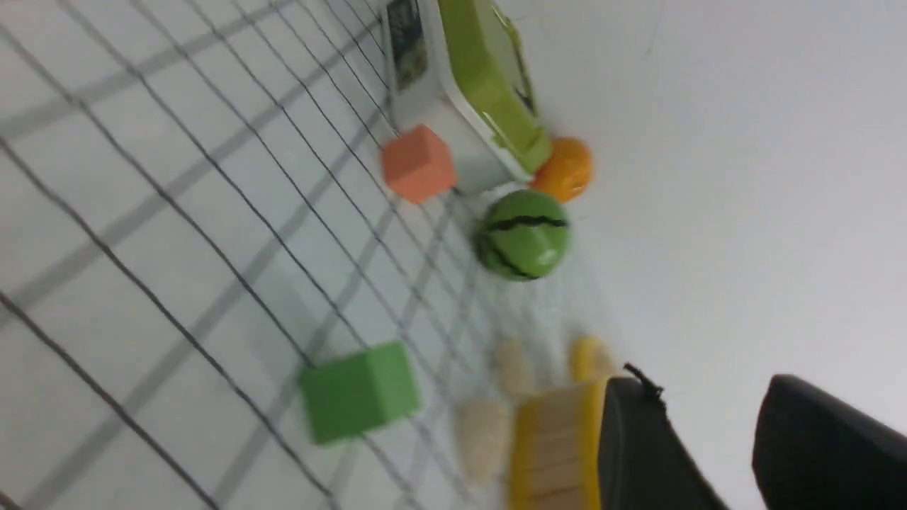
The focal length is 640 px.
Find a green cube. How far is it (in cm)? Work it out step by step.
Position in the image: (360, 394)
Edge pixels: (306, 411), (412, 375)
Size in the image = √((412 - 306)² + (411 - 375)²) = 112 px
Actual size ≈ 4.9 cm
Depth = focal length · actual size / size in the image = 640 · 4.9 / 112 = 28.0 cm
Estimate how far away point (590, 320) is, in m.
0.784
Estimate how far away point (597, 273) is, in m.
0.865
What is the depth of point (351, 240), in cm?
36.7
